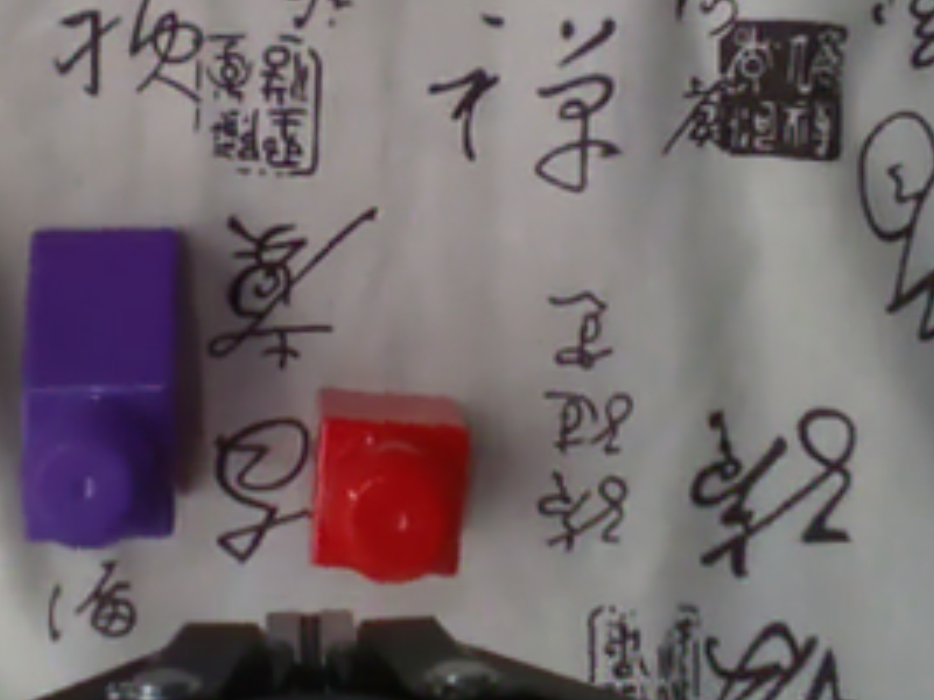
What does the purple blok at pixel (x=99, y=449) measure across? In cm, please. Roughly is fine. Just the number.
3

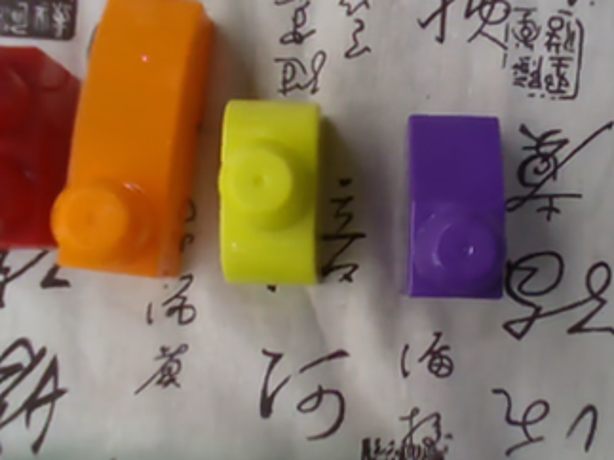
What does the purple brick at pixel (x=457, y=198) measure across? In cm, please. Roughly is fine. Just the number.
3

